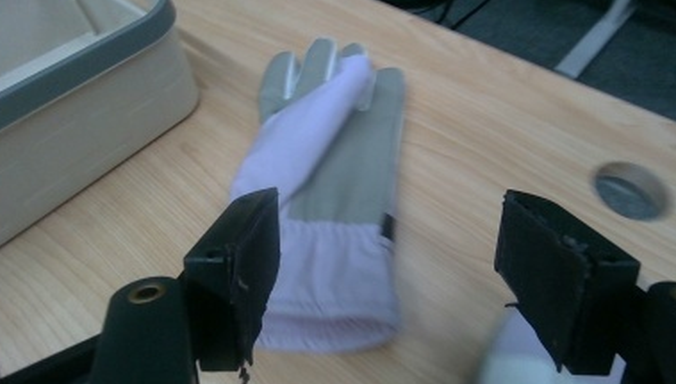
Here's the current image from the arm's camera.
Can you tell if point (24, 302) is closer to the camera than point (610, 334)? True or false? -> false
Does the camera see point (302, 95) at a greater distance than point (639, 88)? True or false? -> false
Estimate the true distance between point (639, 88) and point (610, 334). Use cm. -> 147.9
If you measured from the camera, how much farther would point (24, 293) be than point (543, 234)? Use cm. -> 16.0
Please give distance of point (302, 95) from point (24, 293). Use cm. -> 21.6
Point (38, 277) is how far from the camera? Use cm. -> 24.2
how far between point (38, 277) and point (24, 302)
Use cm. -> 1.6
